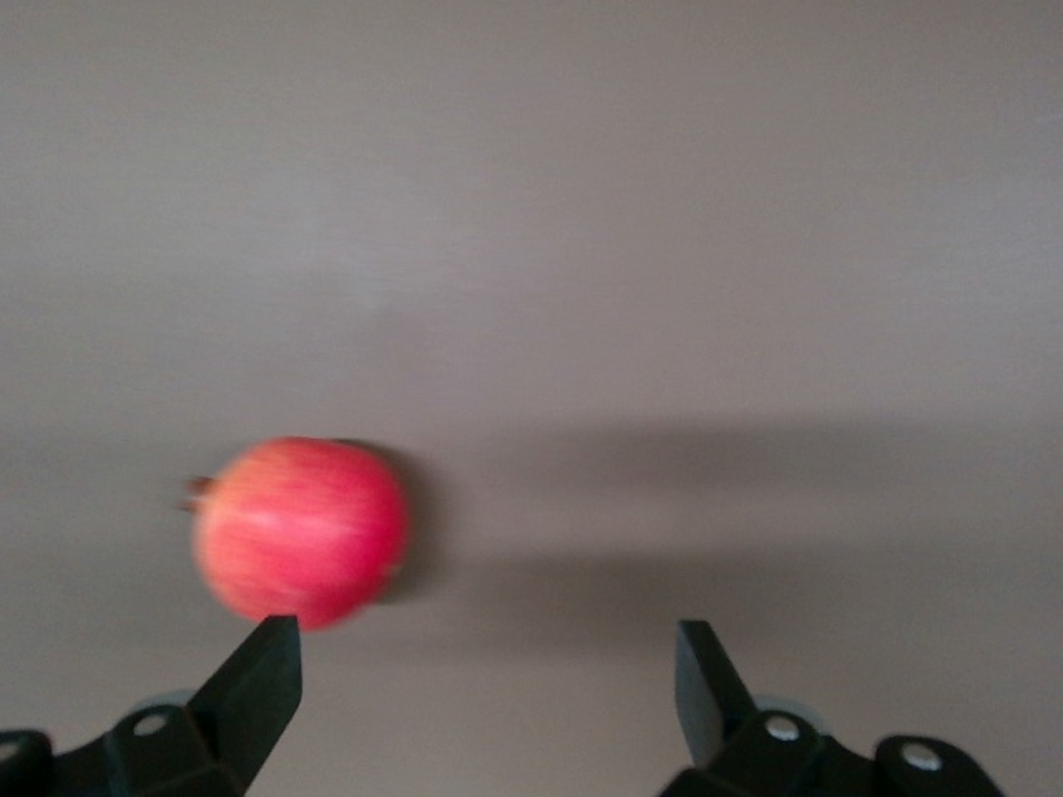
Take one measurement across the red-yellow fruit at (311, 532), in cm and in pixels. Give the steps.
Physical size ≈ 8.4 cm
Edges: (195, 528), (406, 537)
Apparent size = sqrt((406 - 195)^2 + (537 - 528)^2) = 211 px
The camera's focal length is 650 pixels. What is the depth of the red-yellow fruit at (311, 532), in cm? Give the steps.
Depth = focal length * physical size / apparent size = 650 * 8.4 / 211 = 25.9 cm
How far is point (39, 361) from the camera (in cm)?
30.1
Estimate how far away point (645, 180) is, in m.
0.284
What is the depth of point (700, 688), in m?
0.124
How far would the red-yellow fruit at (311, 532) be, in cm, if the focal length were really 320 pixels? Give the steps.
Depth = focal length * physical size / apparent size = 320 * 8.4 / 211 = 12.7 cm
